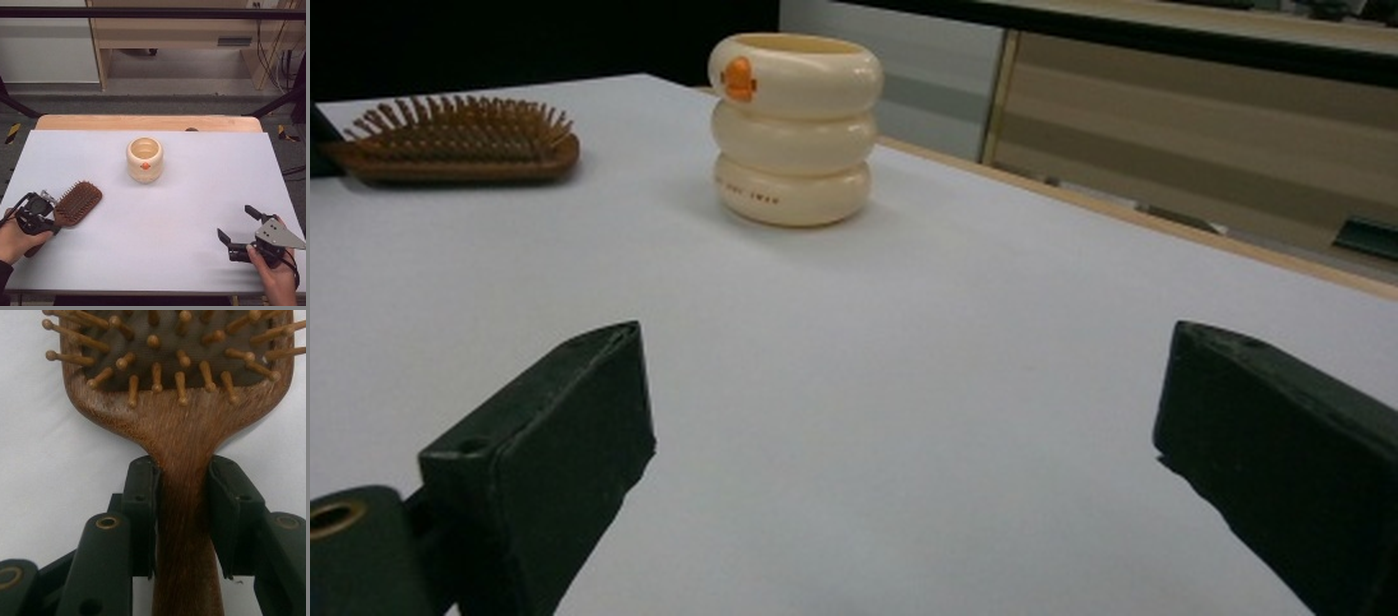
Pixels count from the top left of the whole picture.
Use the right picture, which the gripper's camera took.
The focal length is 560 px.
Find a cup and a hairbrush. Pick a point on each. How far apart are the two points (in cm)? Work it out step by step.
Cup: pixel (793, 126), depth ≈ 31.1 cm
Hairbrush: pixel (450, 142), depth ≈ 35.5 cm
Gap in the image plane ≈ 22.5 cm
Depth gap = 35.5 − 31.1 = 4.4 cm
Straight-line distance = √(gap in the image plane² + depth gap²) = √(22.5² + 4.4²) = 22.9 cm
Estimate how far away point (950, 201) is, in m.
0.411
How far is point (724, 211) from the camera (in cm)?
35.7
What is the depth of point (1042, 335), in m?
0.268
